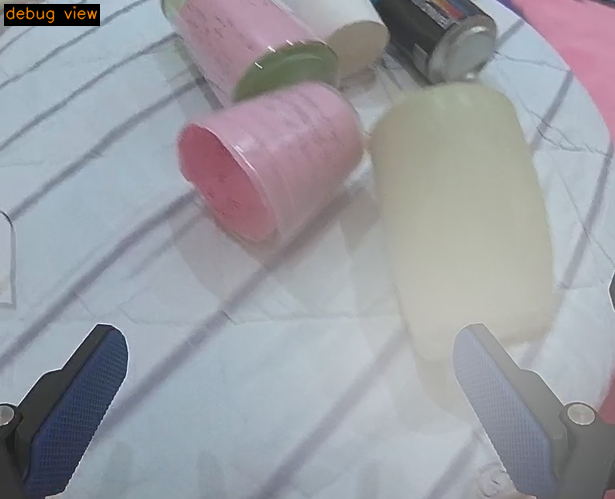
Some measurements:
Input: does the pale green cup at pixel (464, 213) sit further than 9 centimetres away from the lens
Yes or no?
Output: yes
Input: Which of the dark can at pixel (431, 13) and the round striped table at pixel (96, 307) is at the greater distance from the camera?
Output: the dark can
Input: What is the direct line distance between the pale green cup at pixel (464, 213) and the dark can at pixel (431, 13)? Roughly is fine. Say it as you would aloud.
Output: sixteen centimetres
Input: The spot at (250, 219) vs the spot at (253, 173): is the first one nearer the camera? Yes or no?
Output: no
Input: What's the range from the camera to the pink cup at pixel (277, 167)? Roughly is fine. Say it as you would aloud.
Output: sixteen centimetres
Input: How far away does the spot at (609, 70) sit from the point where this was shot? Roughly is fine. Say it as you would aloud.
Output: fifty-six centimetres
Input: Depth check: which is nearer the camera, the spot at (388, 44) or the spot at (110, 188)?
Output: the spot at (110, 188)
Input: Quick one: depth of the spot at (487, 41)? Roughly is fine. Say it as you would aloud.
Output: twenty-three centimetres
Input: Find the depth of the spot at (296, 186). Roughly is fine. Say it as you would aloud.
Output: seventeen centimetres
